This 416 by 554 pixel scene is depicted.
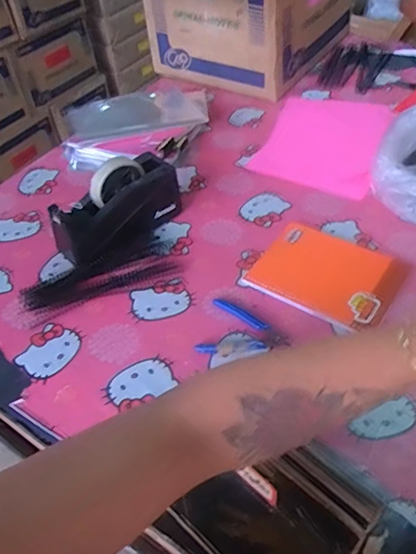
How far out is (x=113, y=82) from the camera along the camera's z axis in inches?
100.72

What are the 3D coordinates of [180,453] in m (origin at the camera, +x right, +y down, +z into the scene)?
(-0.017, 0.115, 0.321)

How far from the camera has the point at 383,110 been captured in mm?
1003

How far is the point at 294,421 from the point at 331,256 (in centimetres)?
45.9

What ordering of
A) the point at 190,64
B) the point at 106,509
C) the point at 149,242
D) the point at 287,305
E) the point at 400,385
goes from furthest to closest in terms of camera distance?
1. the point at 190,64
2. the point at 149,242
3. the point at 287,305
4. the point at 400,385
5. the point at 106,509

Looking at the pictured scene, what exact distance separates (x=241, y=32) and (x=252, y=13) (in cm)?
5.1

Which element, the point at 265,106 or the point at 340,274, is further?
the point at 265,106

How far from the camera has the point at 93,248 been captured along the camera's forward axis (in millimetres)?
752

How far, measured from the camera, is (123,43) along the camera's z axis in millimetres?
2471

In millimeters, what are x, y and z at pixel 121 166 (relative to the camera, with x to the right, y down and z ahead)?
(-130, -167, 744)

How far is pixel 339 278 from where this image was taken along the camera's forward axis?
0.737 m

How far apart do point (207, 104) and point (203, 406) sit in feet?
2.983

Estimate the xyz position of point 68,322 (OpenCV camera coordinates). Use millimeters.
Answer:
(-195, 64, 691)

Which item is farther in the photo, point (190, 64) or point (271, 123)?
point (190, 64)

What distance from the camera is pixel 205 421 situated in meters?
0.325

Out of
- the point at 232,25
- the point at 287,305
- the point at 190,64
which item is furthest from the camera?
the point at 190,64

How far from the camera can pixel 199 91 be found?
1.142m

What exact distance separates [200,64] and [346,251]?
2.172 ft

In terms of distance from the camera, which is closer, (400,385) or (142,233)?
(400,385)

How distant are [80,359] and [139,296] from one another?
4.79 inches

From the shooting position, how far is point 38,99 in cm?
219.8

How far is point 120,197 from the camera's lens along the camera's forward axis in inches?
29.68

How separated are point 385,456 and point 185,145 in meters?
0.705
